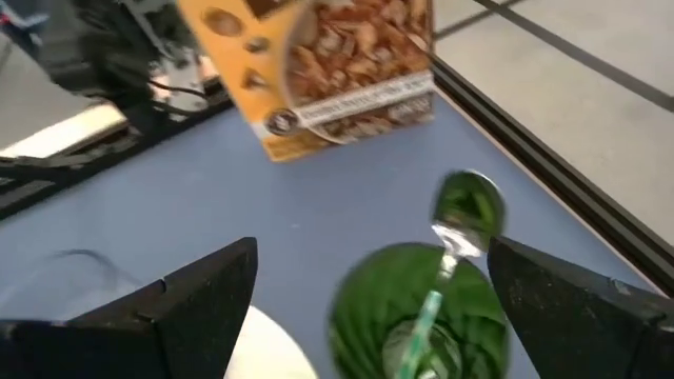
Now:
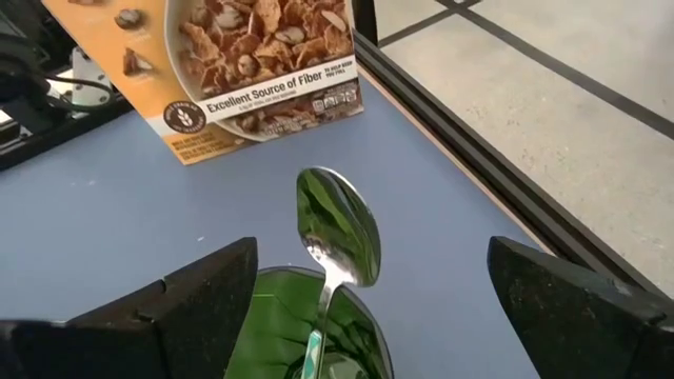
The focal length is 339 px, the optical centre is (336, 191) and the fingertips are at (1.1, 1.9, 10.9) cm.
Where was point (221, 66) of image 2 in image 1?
[318, 80]
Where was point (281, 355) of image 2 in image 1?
[384, 317]
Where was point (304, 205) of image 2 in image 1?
[455, 198]
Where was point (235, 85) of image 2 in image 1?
[327, 95]
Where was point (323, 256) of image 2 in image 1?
[454, 233]
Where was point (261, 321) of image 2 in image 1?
[378, 286]
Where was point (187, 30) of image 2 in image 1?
[298, 51]
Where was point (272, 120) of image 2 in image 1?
[353, 125]
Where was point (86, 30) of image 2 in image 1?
[223, 54]
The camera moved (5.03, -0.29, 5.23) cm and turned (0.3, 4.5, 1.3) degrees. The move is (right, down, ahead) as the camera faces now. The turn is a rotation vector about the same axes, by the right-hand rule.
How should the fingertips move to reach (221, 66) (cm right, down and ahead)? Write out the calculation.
Same point in image 1: (318, 80)
Lens distortion: small
Corrected for the turn = (318, 80) rotated by (-0.3, -4.5, -1.3) degrees = (289, 82)
Disparity in x = 289 - 221 = 68 px
Pixels from centre = 289 - 336 = -47 px
Depth = (focal length × move right - pixels from centre × move ahead) / disparity = (339 × 5.03 - (-47) × 5.23) / 68 = (1705.17 - (-245.81)) / 68 = 1950.98 / 68 = 28.7 cm
Right of the camera ≈ -9.9 cm
Down from the camera ≈ -10.7 cm
Offset = (right, down, depth) - fingertips = (-9.9, -10.7, 28.7) - (1.1, 1.9, 10.9) = (-11.0, -12.6, 17.8) cm
Between the fingers? no
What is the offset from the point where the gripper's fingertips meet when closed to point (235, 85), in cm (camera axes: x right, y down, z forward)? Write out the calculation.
Same point in image 1: (327, 95)
Lens distortion: small
Corrected for the turn = (327, 95) rotated by (-0.3, -4.5, -1.3) degrees = (298, 97)
Disparity in x = 298 - 235 = 63 px
Pixels from centre = 298 - 336 = -38 px
Depth = (focal length × move right - pixels from centre × move ahead) / disparity = (339 × 5.03 - (-38) × 5.23) / 63 = (1705.17 - (-198.74)) / 63 = 1903.91 / 63 = 30.2 cm
Right of the camera = (x - centre x) × depth / focal length = (235 - 336) × 30.2 / 339 = -9.0 cm
Down from the camera = (y - centre y) × depth / focal length = (85 - 191) × 30.2 / 339 = -9.4 cm
Offset = (right, down, depth) - fingertips = (-9.0, -9.4, 30.2) - (1.1, 1.9, 10.9) = (-10.1, -11.3, 19.3) cm
Between the fingers? no
